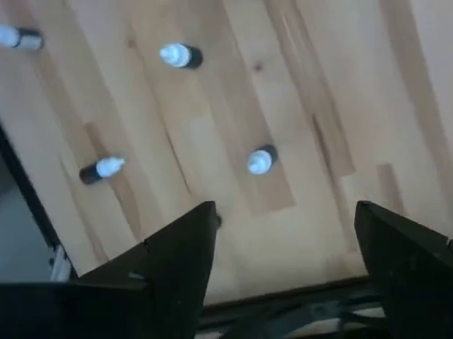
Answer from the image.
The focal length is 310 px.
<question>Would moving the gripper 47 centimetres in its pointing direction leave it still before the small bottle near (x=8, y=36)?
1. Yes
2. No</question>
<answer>2. No</answer>
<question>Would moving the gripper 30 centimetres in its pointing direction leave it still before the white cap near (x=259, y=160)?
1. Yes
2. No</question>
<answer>2. No</answer>
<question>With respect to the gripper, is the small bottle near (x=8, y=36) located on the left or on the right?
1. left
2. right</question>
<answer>1. left</answer>
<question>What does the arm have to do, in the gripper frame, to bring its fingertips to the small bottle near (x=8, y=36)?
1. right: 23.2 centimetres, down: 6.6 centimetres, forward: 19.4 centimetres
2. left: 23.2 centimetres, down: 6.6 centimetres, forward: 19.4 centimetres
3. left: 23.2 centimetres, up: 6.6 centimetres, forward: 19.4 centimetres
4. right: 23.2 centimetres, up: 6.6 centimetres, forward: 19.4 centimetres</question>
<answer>3. left: 23.2 centimetres, up: 6.6 centimetres, forward: 19.4 centimetres</answer>
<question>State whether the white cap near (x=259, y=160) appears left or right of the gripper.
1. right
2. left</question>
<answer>2. left</answer>
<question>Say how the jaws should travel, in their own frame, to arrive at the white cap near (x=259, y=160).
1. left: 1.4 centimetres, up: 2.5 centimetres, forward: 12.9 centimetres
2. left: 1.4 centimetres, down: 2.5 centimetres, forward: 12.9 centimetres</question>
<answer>2. left: 1.4 centimetres, down: 2.5 centimetres, forward: 12.9 centimetres</answer>
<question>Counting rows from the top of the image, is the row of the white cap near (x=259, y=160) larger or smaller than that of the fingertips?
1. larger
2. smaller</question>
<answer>2. smaller</answer>
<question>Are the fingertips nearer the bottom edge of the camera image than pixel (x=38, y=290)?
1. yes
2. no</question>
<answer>2. no</answer>
